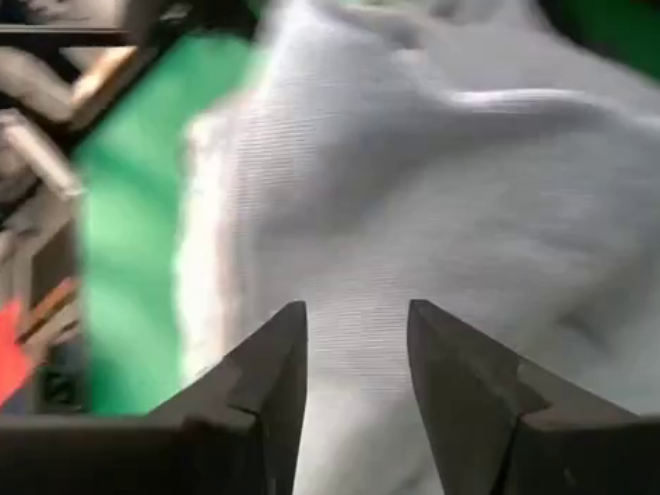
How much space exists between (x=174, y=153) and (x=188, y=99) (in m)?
0.077

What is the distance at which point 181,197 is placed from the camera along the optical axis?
0.476m

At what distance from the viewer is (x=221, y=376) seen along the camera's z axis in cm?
6.6

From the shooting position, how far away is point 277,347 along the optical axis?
0.250 ft

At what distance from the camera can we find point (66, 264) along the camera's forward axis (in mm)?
555

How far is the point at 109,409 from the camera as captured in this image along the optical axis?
41.0 cm

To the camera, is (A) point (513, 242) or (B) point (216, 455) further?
(A) point (513, 242)

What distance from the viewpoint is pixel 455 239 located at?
0.579 feet

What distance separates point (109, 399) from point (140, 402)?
46 millimetres

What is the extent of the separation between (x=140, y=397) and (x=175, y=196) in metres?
0.209

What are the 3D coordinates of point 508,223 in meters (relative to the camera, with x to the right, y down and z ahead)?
(0.068, -0.009, 0.176)

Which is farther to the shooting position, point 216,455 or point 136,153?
point 136,153

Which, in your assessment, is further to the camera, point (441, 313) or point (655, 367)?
point (655, 367)

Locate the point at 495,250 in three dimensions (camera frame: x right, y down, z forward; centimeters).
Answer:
(6.3, 0.1, 17.5)

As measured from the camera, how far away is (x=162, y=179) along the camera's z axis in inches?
20.14

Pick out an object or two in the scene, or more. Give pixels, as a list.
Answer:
- denim (429, 179)

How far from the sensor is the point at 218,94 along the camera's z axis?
1.688ft
